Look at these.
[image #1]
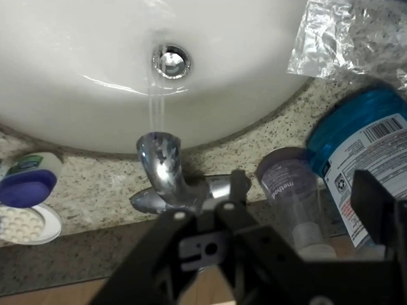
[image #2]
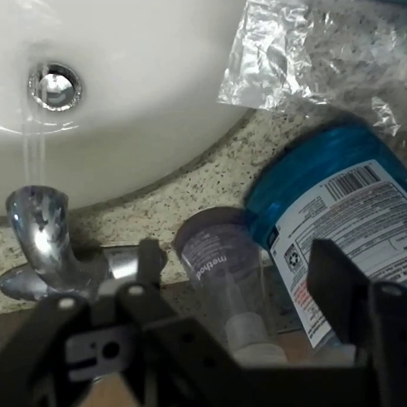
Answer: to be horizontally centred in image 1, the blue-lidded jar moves left.
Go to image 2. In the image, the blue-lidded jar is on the right.
